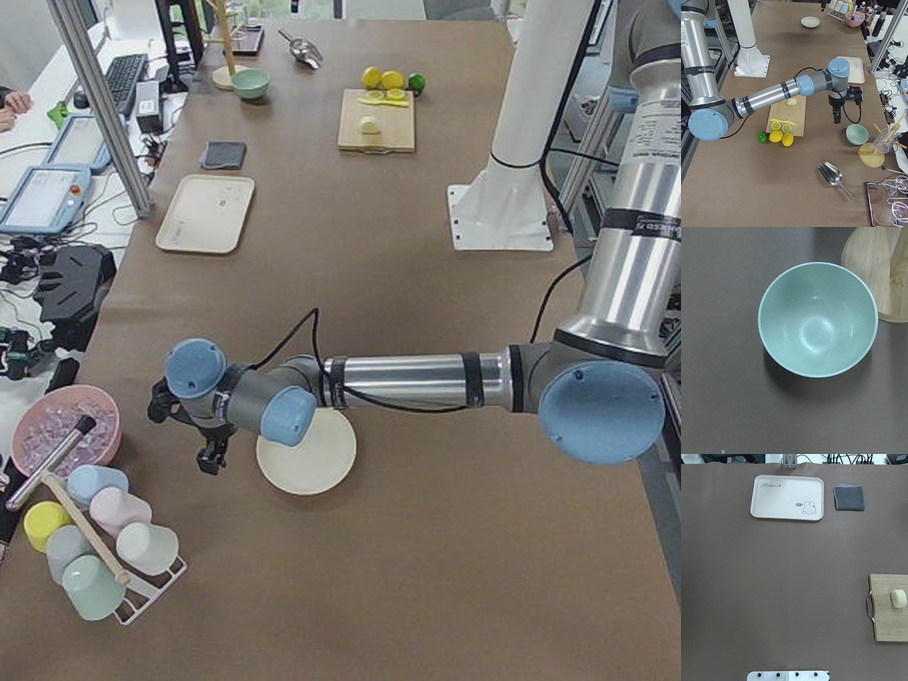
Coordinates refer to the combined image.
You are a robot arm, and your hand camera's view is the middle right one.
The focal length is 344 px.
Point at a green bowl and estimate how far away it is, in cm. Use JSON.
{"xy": [817, 318], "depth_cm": 43.4}
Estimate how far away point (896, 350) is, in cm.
43.8
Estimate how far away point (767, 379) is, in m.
0.432
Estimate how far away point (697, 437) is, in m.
0.421
